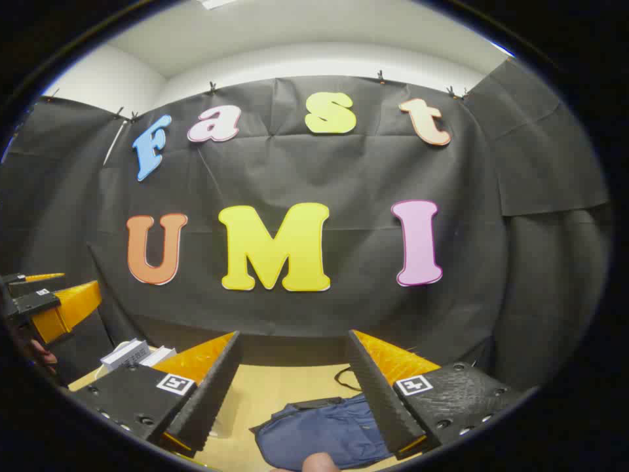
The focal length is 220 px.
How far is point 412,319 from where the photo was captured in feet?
2.22

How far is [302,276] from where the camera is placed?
0.67 meters

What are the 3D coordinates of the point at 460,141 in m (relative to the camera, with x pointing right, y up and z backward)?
(0.680, 0.493, -0.709)

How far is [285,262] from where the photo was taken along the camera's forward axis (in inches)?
26.79

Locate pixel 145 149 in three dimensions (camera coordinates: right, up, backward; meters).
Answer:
(-0.822, 0.499, -0.713)

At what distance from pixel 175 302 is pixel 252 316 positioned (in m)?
0.31

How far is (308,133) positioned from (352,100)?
32.6 cm

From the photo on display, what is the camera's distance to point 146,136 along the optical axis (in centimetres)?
72.3

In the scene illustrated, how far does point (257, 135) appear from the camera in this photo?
722 mm

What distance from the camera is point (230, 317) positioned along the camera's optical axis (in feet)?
2.10

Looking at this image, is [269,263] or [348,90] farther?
[348,90]

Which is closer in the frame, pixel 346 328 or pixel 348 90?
pixel 346 328

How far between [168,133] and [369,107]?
957mm

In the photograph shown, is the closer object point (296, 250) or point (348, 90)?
point (296, 250)

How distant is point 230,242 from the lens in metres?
0.67

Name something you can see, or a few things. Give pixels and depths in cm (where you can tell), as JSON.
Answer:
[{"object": "schoolbag", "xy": [322, 433]}, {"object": "bench", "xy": [283, 393], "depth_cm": 47.8}]

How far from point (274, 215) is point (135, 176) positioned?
0.74 meters

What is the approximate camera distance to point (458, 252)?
2.234 ft
